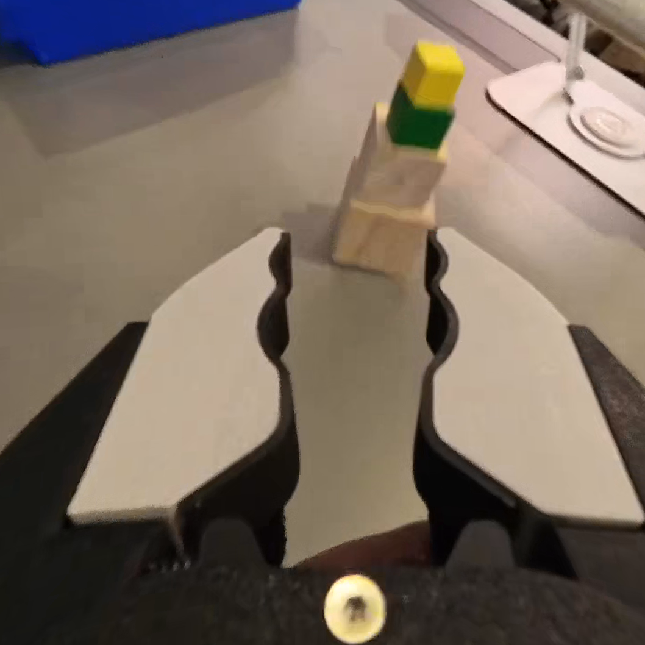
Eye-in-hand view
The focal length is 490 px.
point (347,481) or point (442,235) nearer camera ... point (442,235)
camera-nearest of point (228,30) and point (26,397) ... point (26,397)
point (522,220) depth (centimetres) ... 36.5
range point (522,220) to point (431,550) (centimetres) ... 25.2
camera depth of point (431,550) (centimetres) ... 22.5
